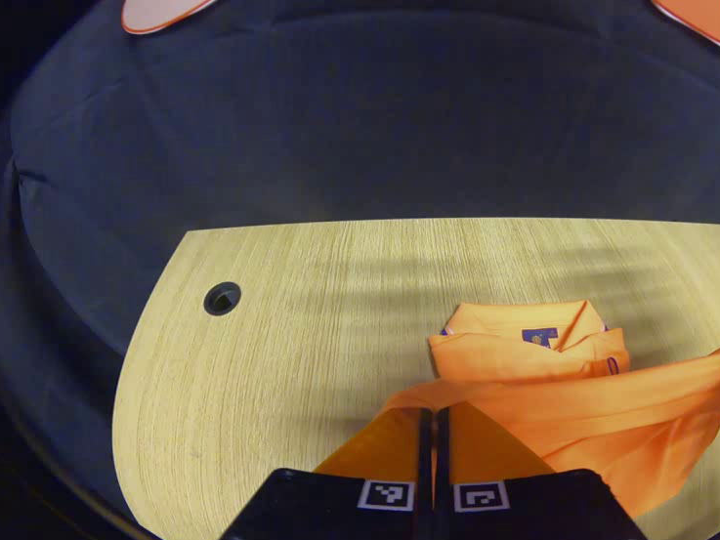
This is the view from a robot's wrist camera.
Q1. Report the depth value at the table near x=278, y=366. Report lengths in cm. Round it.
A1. 33 cm.

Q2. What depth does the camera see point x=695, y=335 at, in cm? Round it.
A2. 23 cm.

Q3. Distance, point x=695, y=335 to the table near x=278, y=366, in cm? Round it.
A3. 54 cm.

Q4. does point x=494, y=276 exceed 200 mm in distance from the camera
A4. Yes.

